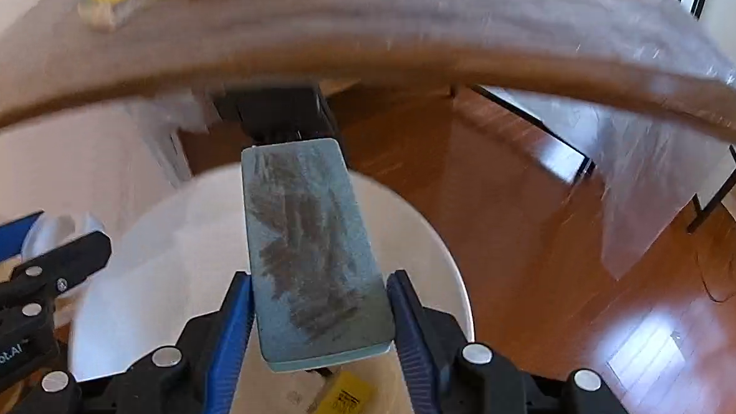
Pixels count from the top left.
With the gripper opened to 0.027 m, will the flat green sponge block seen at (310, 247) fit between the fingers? no
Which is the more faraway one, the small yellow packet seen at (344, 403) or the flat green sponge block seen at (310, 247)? the small yellow packet
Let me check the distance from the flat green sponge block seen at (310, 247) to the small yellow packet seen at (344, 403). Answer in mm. ~336 mm
